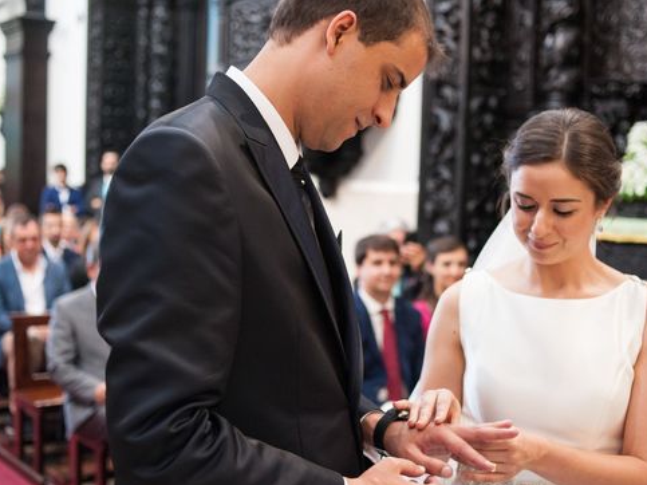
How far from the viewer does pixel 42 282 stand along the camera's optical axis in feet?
22.6

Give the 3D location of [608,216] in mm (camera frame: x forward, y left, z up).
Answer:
(2574, -718, 66)

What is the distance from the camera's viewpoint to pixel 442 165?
6871mm

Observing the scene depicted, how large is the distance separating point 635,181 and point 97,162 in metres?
7.75

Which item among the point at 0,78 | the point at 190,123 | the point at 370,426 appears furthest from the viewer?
the point at 0,78

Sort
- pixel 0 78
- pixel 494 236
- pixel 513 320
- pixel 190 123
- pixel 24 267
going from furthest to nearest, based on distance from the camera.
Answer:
pixel 0 78 > pixel 24 267 > pixel 494 236 > pixel 513 320 > pixel 190 123

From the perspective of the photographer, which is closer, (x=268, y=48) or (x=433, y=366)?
(x=268, y=48)

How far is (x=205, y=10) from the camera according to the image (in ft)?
38.2

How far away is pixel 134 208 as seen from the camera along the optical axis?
1445 mm

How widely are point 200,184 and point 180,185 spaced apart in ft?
0.09

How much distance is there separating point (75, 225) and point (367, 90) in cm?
832

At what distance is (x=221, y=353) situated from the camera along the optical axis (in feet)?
4.68

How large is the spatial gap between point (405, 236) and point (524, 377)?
431 cm

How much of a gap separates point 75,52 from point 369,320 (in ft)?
32.0

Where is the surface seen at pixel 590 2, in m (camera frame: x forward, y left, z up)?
(6.65, -1.73, 1.56)

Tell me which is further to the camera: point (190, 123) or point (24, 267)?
point (24, 267)

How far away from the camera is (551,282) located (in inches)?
90.8

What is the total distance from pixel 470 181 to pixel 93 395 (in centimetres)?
304

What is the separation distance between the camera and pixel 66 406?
5.14 meters

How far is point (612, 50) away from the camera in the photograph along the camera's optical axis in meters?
6.64

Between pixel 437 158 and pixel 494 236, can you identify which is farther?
pixel 437 158

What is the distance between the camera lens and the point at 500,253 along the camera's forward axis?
2654 mm

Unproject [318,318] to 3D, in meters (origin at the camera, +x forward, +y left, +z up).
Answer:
(1.59, 0.01, -0.12)
